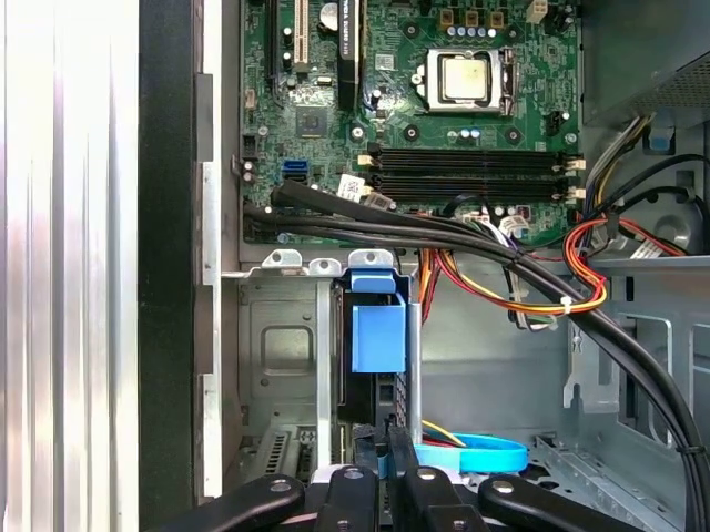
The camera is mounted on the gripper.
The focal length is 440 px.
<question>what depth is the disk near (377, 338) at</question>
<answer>About 17.0 centimeters.</answer>
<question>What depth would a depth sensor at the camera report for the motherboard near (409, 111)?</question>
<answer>About 31.5 centimeters.</answer>
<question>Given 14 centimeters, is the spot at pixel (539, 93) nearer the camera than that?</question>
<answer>No.</answer>
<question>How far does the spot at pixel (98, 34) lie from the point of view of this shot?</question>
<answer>About 31.7 centimeters.</answer>
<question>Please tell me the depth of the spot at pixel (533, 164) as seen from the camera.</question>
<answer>About 31.3 centimeters.</answer>
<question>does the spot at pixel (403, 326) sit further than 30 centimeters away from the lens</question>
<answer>No.</answer>
